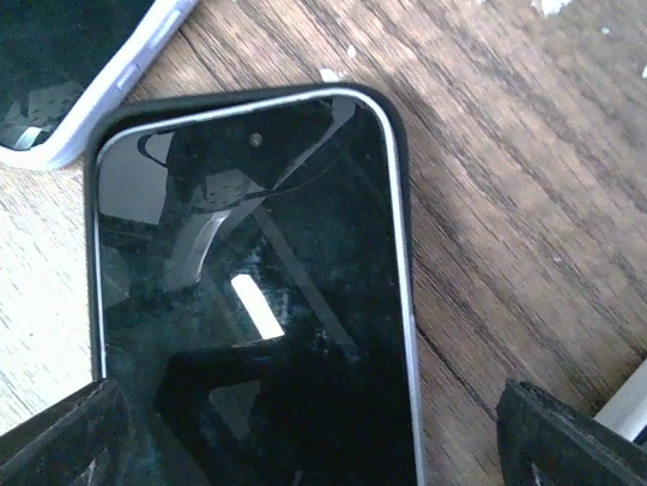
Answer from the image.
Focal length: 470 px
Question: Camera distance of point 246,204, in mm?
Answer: Depth: 100 millimetres.

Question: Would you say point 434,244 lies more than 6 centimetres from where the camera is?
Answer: Yes.

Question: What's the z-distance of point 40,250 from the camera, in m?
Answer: Approximately 0.121 metres.

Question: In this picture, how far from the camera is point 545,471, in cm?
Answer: It's roughly 7.9 centimetres from the lens.

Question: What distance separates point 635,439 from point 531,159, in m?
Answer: approx 0.064 metres

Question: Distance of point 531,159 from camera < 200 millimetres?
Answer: Yes.

